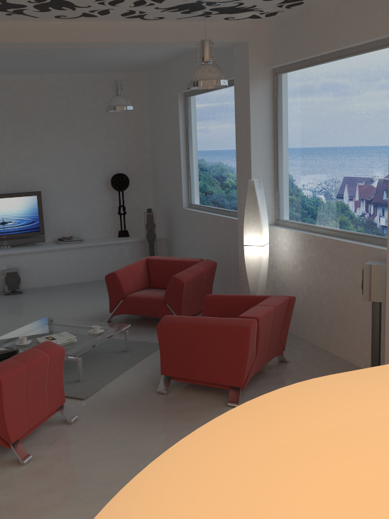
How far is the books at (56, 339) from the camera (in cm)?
649.7
